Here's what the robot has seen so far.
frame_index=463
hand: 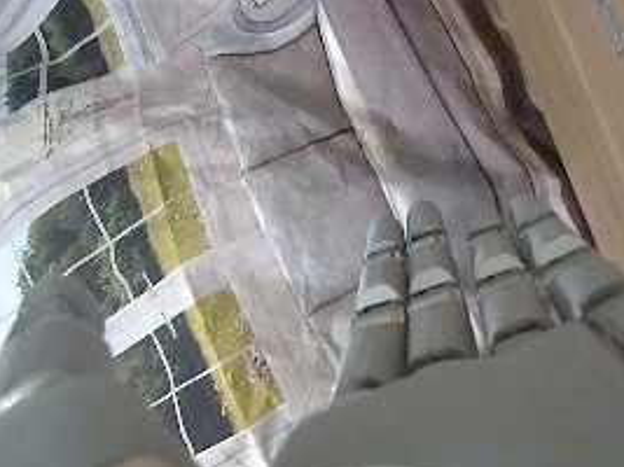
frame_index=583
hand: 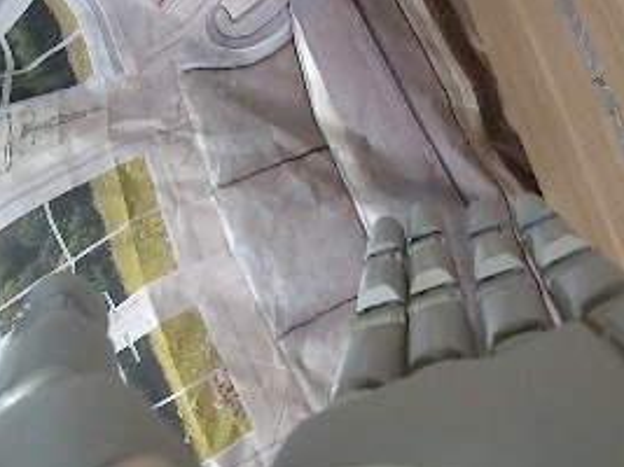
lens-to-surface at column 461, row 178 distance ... 59.9cm.
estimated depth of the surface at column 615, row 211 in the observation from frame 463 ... 45.3cm.
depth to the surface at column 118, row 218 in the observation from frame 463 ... 67.4cm.
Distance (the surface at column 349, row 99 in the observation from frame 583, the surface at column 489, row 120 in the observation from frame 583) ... 17.4cm.
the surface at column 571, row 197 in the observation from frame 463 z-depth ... 59.3cm.
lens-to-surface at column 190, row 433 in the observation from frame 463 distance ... 62.5cm.
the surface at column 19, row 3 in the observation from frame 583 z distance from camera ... 84.3cm.
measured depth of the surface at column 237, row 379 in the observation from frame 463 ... 60.8cm.
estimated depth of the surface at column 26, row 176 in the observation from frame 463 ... 72.6cm.
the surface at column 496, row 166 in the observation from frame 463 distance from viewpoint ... 60.0cm.
